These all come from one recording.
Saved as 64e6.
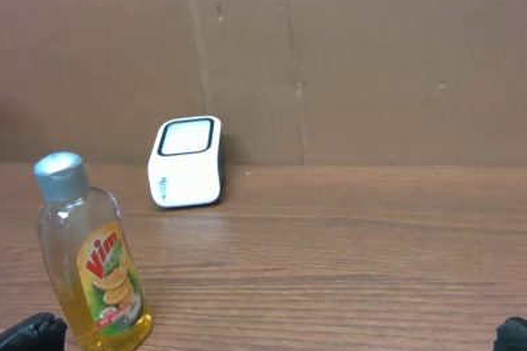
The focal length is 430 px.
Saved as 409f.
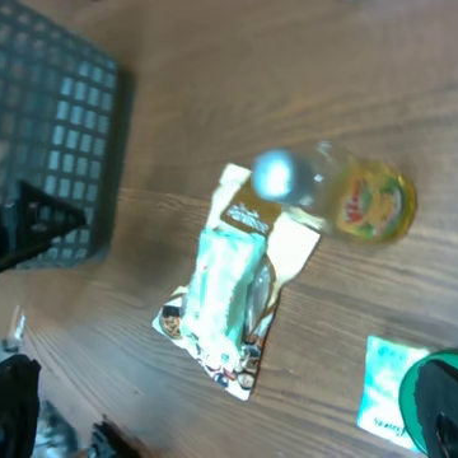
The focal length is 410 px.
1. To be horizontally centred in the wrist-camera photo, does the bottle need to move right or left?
left
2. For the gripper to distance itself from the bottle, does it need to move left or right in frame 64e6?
right
